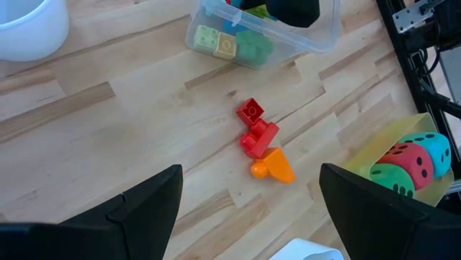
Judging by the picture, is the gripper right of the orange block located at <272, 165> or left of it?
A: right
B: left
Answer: B
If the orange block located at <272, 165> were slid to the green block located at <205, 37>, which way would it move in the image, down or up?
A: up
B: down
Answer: A
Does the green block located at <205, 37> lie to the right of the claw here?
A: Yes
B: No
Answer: B
